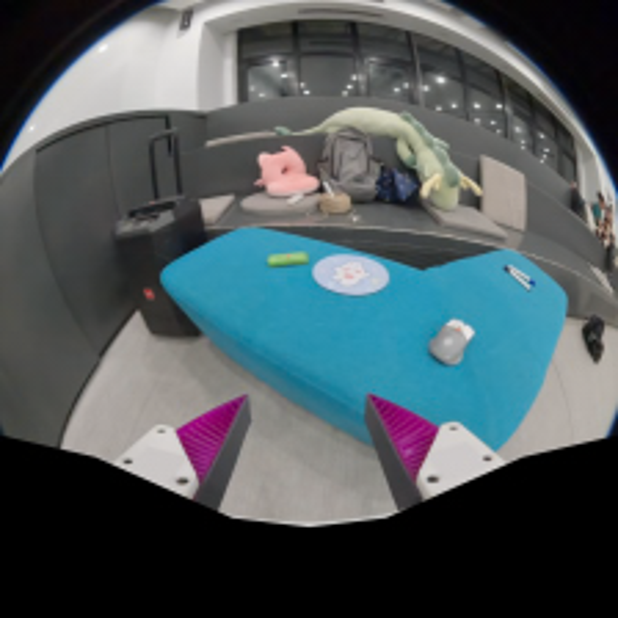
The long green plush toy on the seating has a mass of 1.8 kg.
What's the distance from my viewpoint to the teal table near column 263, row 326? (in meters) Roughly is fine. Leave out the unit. 0.48
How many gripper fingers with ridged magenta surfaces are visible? There are two such gripper fingers visible.
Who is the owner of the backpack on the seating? The owner of the backpack cannot be determined from the photo.
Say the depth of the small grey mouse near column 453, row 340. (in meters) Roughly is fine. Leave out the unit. 0.38
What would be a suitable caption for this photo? Gripper before a blue upholstered surface in a lounge
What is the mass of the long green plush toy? The mass of the long green plush toy is 1.8 kg.
